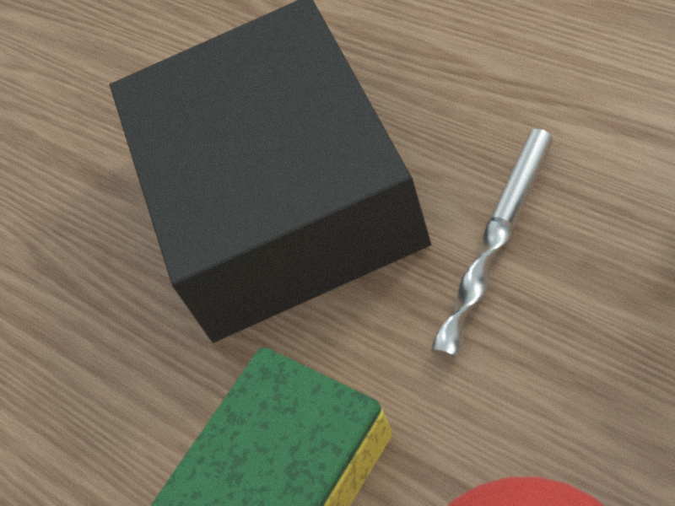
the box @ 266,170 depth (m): 0.433
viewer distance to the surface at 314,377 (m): 0.395
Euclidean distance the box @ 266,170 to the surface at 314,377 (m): 0.097
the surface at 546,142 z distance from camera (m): 0.459
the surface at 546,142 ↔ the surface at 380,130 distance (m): 0.083
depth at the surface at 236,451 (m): 0.385
